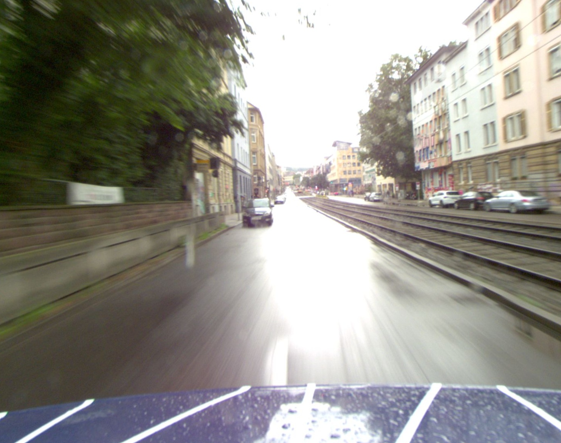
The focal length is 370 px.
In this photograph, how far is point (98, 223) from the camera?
1076 centimetres

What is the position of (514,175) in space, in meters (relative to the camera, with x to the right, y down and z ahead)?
(18.24, -3.55, 27.08)

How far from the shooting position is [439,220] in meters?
15.0

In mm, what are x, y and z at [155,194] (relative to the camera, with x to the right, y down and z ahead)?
(-5188, -1203, 16233)

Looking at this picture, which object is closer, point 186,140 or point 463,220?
point 463,220

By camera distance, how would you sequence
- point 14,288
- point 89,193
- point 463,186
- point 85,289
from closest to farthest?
point 14,288 → point 85,289 → point 89,193 → point 463,186

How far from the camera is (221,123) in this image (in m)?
17.1

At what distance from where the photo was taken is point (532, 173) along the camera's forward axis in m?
25.0

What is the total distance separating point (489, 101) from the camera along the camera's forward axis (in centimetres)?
2931

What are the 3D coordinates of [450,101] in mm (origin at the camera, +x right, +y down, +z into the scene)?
(18118, -12634, 36949)

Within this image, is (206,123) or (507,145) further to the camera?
(507,145)

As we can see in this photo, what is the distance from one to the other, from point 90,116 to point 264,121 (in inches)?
2713

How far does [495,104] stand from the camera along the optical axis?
28591mm

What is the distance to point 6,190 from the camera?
8.20 meters

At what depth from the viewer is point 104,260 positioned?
7.06m

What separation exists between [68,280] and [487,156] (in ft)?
110

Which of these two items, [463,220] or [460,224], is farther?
[463,220]

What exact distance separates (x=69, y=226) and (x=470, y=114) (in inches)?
1366

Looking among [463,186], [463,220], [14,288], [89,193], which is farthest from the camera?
[463,186]

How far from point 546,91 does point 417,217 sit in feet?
50.4

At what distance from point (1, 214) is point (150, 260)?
9.80 feet

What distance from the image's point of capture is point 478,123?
104 feet

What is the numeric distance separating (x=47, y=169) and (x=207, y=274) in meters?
5.68
